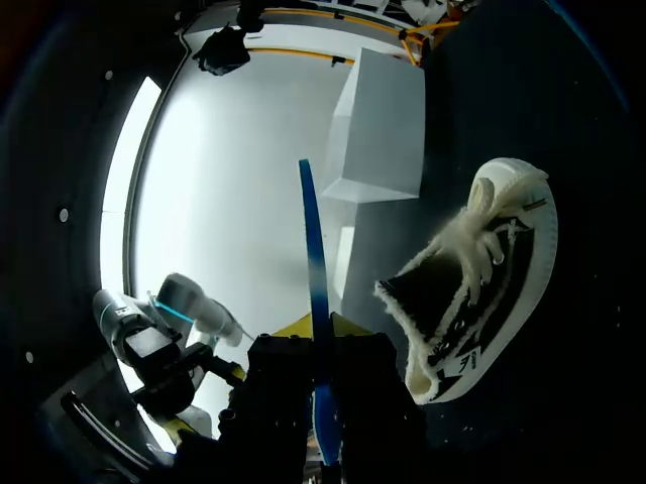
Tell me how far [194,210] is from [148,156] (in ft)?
2.498

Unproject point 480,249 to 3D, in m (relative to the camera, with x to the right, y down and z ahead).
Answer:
(0.104, 0.007, 0.114)

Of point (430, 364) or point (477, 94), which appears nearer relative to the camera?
point (430, 364)

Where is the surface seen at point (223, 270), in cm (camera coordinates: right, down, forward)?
(-78.4, 24.5, 152.5)

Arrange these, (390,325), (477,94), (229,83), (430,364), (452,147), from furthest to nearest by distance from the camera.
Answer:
(229,83), (390,325), (452,147), (477,94), (430,364)

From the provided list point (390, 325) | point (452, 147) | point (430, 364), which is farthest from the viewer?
point (390, 325)

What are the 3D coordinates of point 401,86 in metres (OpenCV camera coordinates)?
(0.144, -0.287, 0.305)

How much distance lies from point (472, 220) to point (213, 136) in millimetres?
1808

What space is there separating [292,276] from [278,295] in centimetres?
19.3

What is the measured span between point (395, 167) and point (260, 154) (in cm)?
138.3

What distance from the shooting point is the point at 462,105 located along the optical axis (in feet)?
0.701

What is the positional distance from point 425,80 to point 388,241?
0.362 metres

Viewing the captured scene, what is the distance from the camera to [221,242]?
1501mm

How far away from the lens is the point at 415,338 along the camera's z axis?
116 mm

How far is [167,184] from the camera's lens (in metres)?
1.386

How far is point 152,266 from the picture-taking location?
1434mm

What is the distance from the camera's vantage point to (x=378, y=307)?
44.0cm

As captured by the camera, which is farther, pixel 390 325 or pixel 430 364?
pixel 390 325

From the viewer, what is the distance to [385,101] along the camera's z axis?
0.307 m

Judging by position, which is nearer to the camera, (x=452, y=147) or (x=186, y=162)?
(x=452, y=147)

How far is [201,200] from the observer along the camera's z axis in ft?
4.748

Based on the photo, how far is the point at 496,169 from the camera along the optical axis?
0.382ft

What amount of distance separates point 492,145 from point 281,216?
1456mm
